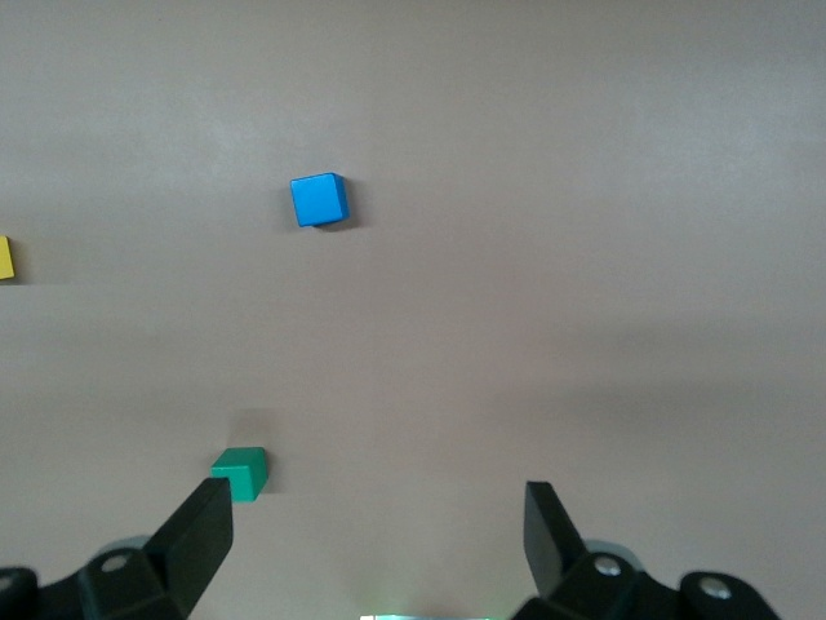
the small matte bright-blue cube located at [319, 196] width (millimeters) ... 53
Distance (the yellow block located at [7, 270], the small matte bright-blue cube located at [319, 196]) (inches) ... 16
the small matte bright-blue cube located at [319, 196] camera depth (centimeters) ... 53
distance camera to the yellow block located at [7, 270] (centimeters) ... 59
